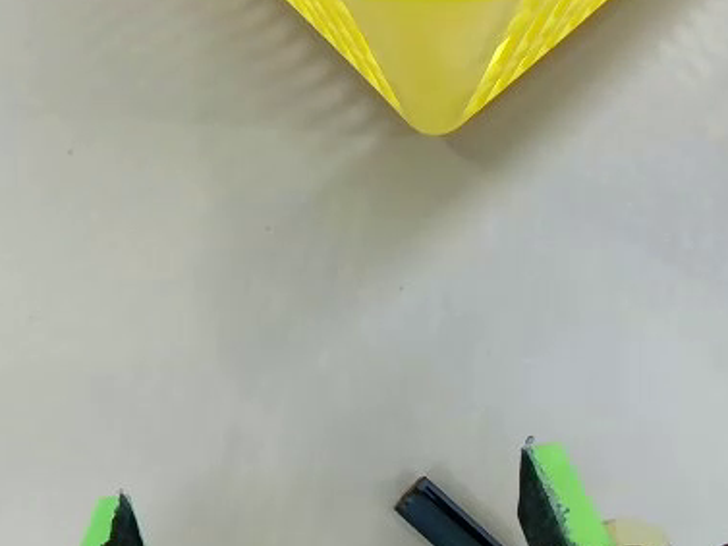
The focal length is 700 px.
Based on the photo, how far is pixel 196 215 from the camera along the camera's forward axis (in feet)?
0.855

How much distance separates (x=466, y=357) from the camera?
24.8cm

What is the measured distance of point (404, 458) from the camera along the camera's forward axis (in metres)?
0.245

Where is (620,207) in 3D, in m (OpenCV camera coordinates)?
(0.097, -0.025, 0.251)

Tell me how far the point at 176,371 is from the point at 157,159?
0.084 metres

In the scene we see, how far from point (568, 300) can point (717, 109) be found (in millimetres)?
102

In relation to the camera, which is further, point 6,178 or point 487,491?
point 6,178

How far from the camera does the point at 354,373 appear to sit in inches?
9.84

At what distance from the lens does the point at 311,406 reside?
25.0 centimetres

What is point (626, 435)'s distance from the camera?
24.1 cm

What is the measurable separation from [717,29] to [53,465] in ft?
1.075

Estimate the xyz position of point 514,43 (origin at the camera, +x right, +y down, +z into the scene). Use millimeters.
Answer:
(44, -65, 189)

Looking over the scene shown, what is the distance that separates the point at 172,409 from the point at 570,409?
0.484 feet

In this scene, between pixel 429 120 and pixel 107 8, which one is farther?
pixel 107 8

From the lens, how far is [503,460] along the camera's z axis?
243mm

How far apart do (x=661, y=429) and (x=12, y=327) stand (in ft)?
0.849

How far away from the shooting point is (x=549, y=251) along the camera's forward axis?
25.1 centimetres

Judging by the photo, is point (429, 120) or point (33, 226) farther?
point (33, 226)

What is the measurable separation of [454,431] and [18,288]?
183 millimetres

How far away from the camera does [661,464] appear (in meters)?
0.239

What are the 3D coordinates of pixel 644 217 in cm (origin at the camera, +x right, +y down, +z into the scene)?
(10.7, -2.1, 25.0)
